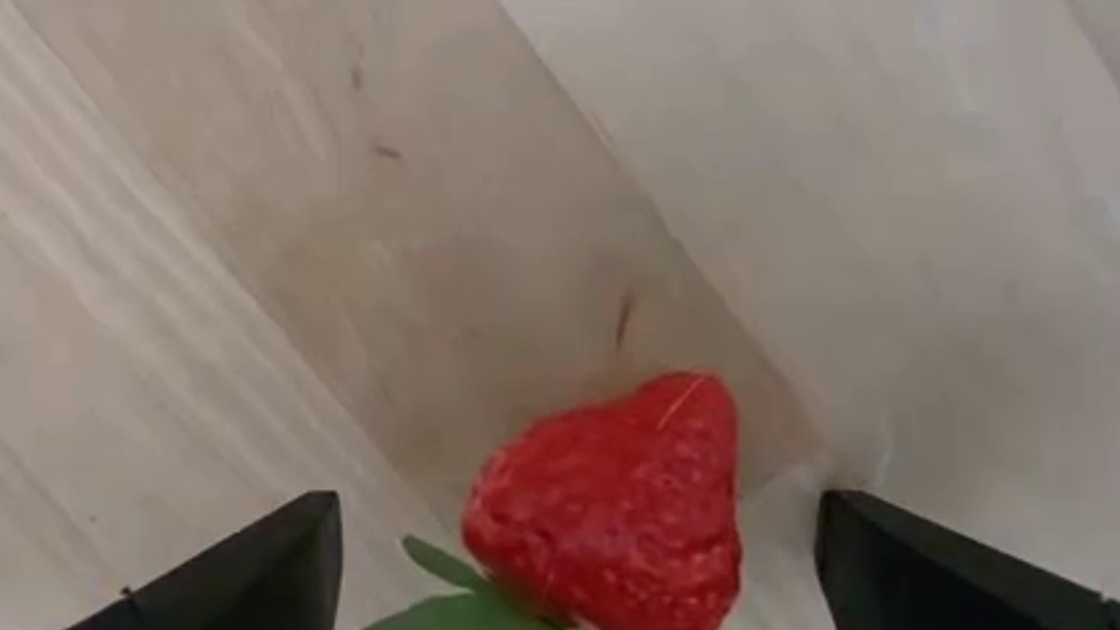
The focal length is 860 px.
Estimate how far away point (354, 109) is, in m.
0.106
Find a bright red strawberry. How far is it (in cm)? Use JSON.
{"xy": [602, 531], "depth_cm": 9.1}
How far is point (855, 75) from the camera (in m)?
0.096
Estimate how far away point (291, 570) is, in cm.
8.6
